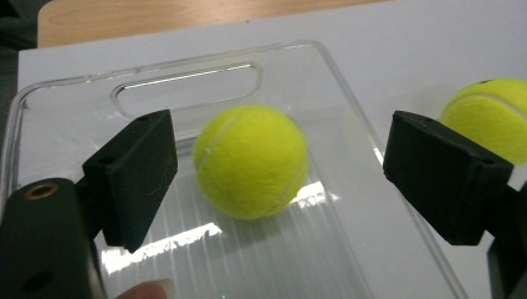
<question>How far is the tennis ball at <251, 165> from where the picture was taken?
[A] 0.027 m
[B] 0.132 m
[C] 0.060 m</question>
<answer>B</answer>
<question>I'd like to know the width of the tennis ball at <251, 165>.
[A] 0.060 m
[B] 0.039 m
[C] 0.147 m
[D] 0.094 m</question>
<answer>A</answer>
